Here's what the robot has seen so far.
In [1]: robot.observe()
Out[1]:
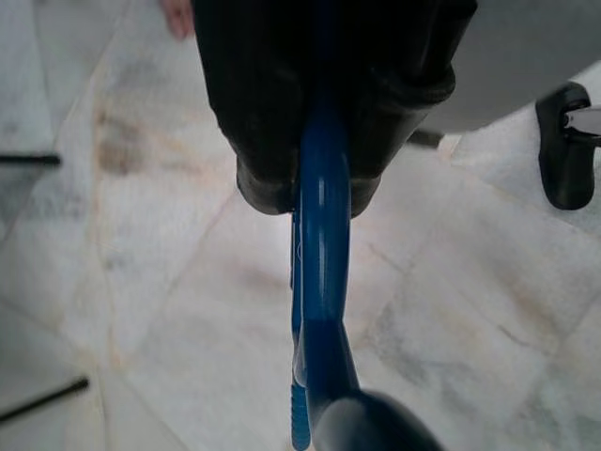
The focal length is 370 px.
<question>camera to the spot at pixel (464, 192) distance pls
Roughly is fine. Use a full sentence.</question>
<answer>In this image, the depth of the spot at pixel (464, 192) is roughly 24 in.</answer>
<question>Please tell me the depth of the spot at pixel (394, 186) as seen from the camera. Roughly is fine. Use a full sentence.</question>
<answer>The camera depth at the spot at pixel (394, 186) is 24 in.</answer>
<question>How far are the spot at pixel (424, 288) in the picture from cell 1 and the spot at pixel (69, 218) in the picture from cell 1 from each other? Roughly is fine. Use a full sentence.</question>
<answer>The direct distance between the spot at pixel (424, 288) in the picture from cell 1 and the spot at pixel (69, 218) in the picture from cell 1 works out to 26 in.</answer>
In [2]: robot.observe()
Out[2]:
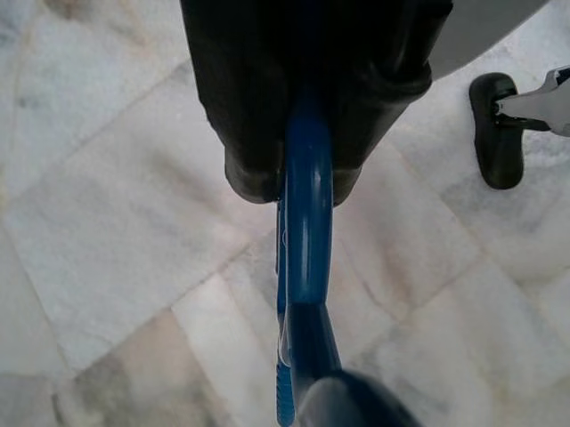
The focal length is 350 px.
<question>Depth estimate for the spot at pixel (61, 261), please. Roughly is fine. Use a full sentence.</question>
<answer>The picture puts the spot at pixel (61, 261) at a depth of 28 in.</answer>
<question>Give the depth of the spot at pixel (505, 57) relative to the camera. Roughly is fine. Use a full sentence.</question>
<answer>Looking through the camera, the spot at pixel (505, 57) is about 25 in away.</answer>
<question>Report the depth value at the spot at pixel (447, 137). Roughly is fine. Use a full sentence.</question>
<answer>The picture puts the spot at pixel (447, 137) at a depth of 26 in.</answer>
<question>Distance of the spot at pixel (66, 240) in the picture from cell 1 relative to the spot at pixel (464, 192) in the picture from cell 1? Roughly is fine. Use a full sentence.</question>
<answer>Taking depth into account, the spot at pixel (464, 192) in the picture from cell 1 and the spot at pixel (66, 240) in the picture from cell 1 are 29 in apart.</answer>
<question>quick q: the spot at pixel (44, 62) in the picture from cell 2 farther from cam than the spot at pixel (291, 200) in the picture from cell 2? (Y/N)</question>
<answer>Y</answer>
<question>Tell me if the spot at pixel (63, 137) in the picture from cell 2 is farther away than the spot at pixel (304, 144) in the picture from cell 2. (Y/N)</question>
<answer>Y</answer>
